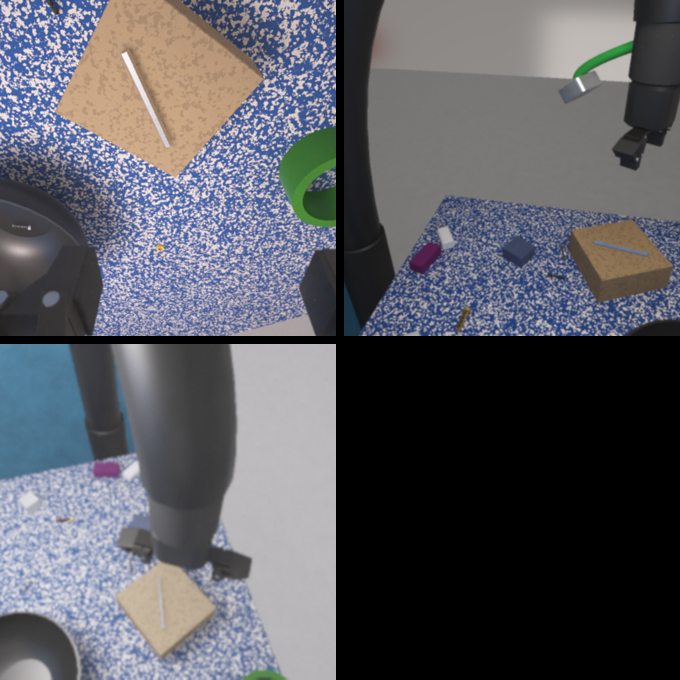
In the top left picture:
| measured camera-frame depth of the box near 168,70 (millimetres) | 229 |
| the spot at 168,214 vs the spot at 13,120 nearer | spot at 13,120 |
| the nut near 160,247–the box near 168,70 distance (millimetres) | 267 |
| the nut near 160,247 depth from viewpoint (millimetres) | 423 |
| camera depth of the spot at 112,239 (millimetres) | 412 |
